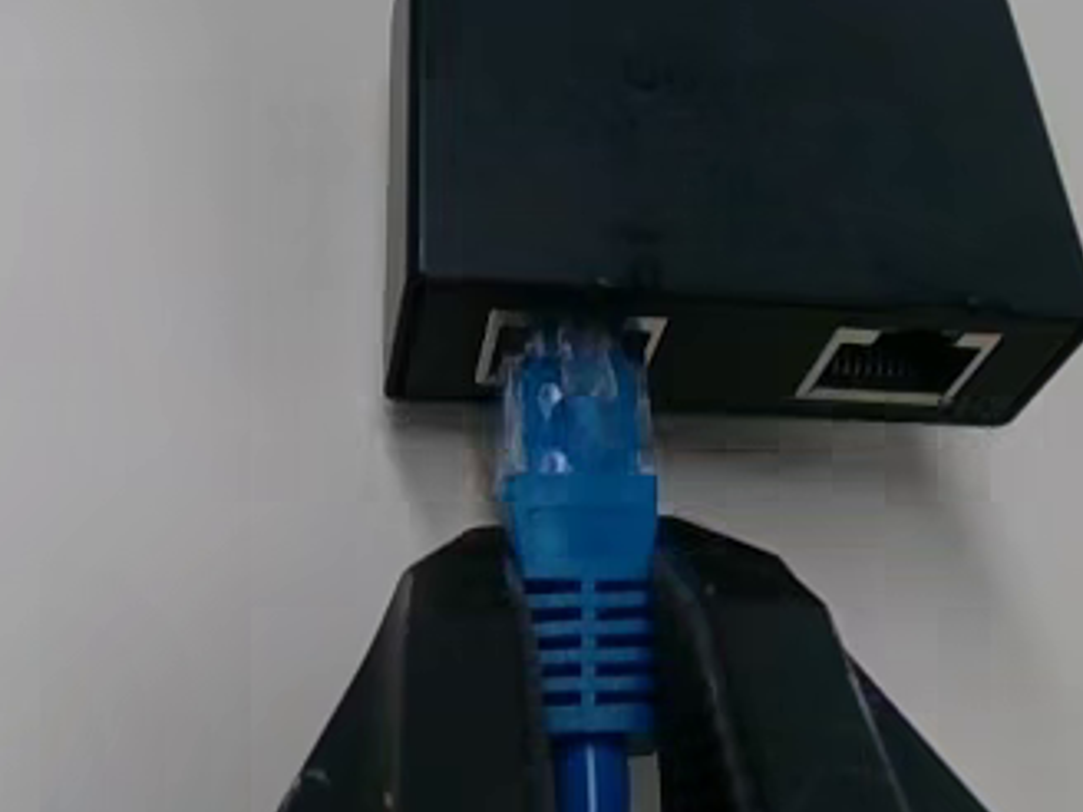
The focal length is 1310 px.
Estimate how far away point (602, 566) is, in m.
0.086
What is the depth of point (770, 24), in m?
0.107
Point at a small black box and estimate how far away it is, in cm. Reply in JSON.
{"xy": [744, 136], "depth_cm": 10.1}
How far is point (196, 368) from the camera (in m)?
0.109
